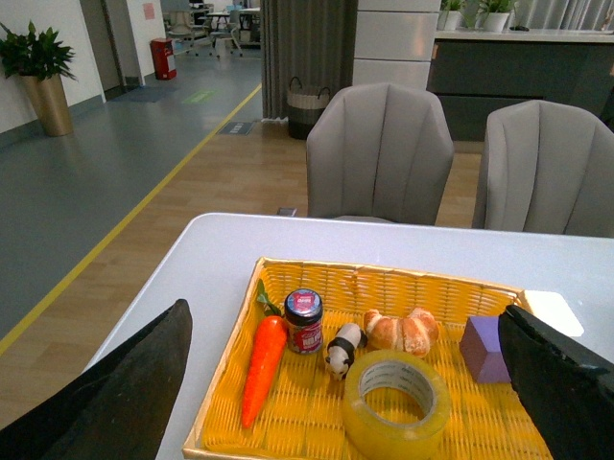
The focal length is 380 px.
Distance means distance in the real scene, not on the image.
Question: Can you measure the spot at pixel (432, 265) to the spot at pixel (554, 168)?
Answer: 21.6in.

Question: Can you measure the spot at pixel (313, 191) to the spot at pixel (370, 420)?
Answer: 31.0in.

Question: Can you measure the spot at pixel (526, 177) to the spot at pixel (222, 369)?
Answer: 36.6in.

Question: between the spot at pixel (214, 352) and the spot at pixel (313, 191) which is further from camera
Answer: The spot at pixel (313, 191).

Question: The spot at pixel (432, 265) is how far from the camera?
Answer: 27.8in.

